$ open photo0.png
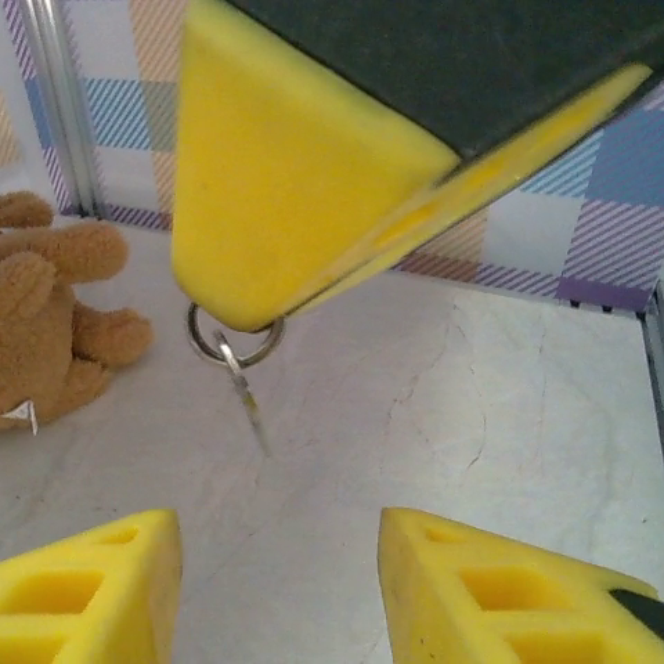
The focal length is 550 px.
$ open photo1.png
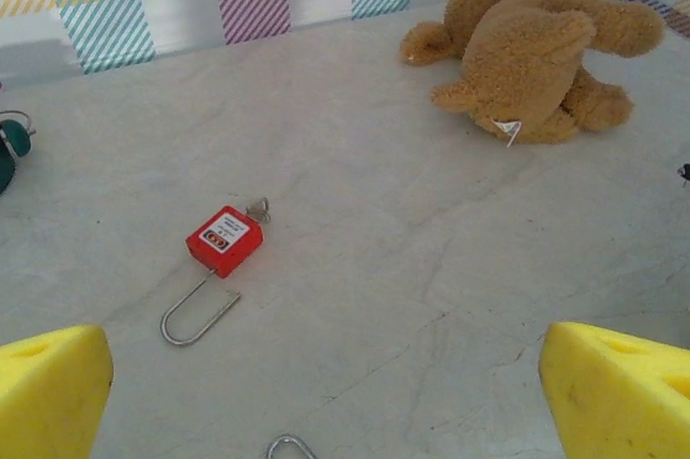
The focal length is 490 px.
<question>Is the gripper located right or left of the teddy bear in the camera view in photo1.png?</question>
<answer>left</answer>
